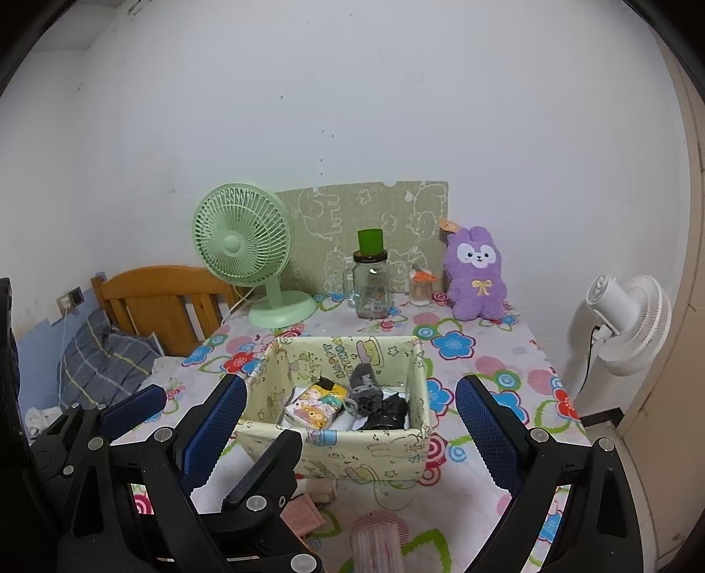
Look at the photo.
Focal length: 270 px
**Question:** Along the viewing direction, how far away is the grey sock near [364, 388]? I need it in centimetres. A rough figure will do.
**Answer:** 31 centimetres

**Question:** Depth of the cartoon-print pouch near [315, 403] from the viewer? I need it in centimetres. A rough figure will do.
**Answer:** 30 centimetres

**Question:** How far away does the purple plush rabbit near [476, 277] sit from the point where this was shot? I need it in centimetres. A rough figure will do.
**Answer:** 52 centimetres

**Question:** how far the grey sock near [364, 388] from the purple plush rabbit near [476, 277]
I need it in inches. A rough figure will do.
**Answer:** 14 inches

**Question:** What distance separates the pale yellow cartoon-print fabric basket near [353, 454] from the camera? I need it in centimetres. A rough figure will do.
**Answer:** 23 centimetres

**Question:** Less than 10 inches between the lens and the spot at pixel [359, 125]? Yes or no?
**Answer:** no

